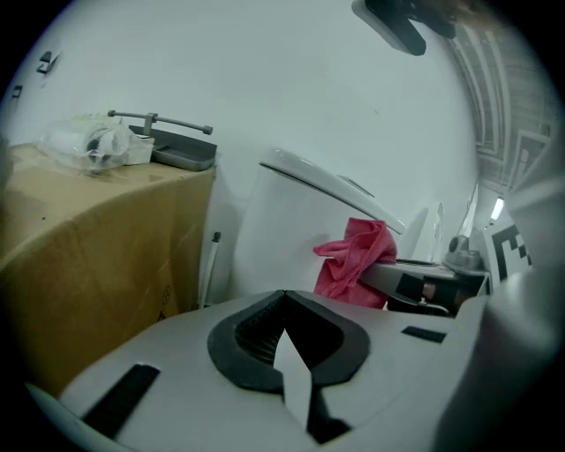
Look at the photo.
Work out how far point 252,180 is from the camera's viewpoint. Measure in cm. around 34.2 cm
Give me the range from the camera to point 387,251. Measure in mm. around 120 mm
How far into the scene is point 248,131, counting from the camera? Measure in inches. around 11.4 in
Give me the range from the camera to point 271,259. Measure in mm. around 195 mm
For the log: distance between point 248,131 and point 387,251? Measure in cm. around 37.0 cm
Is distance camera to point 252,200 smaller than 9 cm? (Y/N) N
